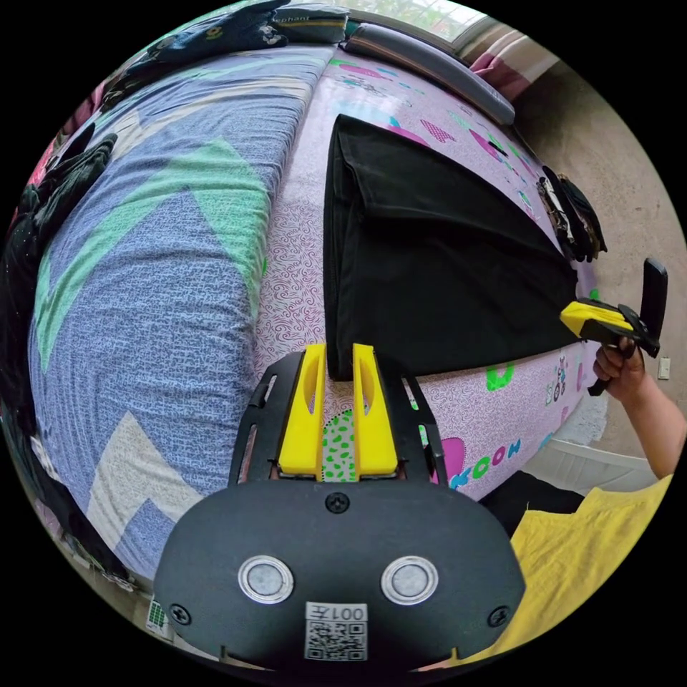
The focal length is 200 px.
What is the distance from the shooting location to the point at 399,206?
8.51 inches

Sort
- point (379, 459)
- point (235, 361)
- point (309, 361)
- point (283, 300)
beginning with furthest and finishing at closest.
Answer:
point (283, 300) > point (235, 361) > point (309, 361) > point (379, 459)

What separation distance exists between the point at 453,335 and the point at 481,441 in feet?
0.62

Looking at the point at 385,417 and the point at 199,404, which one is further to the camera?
the point at 199,404

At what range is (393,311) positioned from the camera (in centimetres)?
22.3

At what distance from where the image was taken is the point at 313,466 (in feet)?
0.20

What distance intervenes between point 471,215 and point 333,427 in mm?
414

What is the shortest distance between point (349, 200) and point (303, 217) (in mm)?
65

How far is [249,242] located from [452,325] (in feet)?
0.81

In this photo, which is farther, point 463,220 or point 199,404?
point 463,220

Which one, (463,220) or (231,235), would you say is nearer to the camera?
(231,235)

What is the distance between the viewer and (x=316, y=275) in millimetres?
201

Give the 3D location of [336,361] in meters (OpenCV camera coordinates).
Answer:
(-0.009, 0.013, 0.199)

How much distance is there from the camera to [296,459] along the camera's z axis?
62 mm

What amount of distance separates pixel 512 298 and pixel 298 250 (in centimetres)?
37.8

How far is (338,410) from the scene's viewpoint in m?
0.20

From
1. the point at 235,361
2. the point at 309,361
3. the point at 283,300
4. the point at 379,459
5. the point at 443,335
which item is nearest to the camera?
the point at 379,459

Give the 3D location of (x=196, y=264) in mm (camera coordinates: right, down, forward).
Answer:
(-109, -61, 116)

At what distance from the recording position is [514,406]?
0.30 meters

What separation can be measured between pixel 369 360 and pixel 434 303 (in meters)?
0.17

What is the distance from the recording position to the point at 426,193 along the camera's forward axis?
25.0 cm

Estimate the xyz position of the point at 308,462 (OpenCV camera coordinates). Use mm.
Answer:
(-13, 39, 61)

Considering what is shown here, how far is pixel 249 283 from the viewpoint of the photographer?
13.6 centimetres
